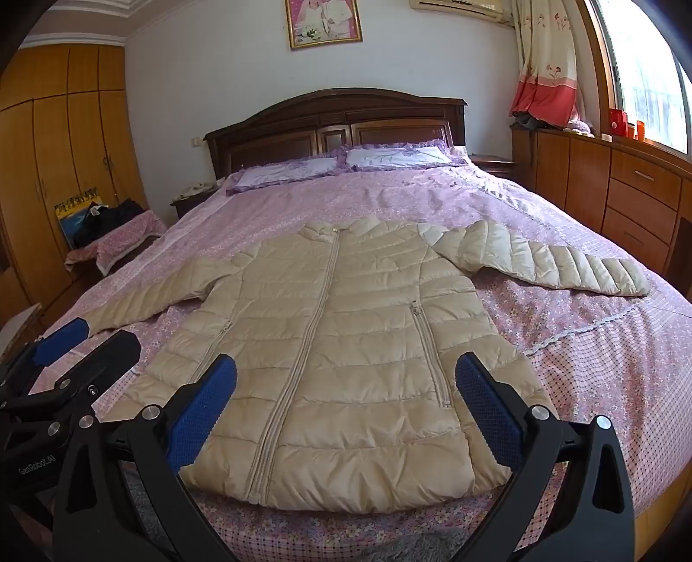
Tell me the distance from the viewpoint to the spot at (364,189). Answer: The depth is 1.00 metres.
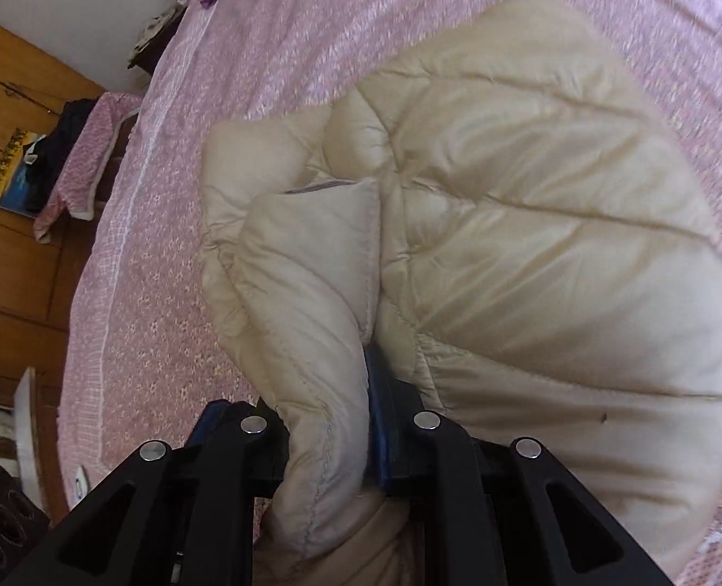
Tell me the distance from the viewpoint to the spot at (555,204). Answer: The depth is 0.13 metres.
